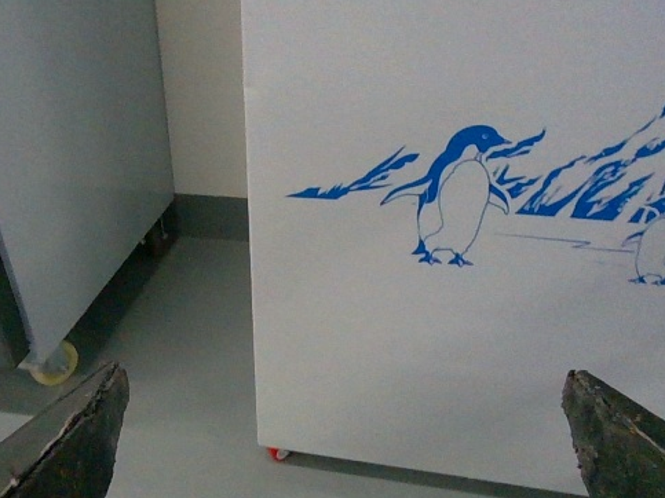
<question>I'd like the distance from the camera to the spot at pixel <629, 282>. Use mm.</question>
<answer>~454 mm.</answer>
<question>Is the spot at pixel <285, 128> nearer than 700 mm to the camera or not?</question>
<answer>Yes.</answer>
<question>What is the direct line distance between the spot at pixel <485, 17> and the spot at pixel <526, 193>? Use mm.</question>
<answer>~133 mm.</answer>
